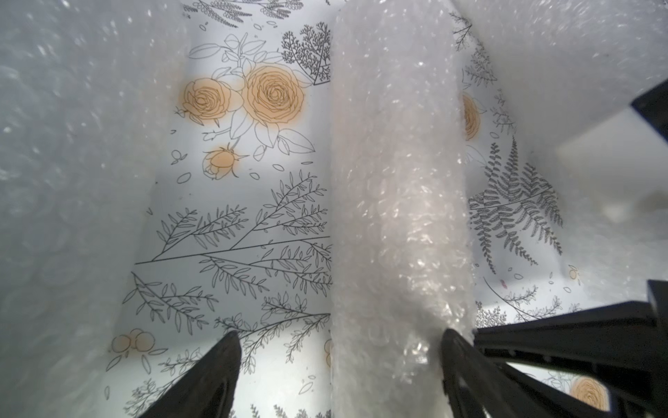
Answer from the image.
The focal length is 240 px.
Input: Horizontal and vertical move so the jaws point at the bubble wrap seen at (x=91, y=58), in millimeters?
Output: 88 millimetres to the left, 95 millimetres up
Input: Robot self-check: advance 90 millimetres in gripper direction; still short of the bubble wrap seen at (x=91, y=58)? (yes/no)
Output: No
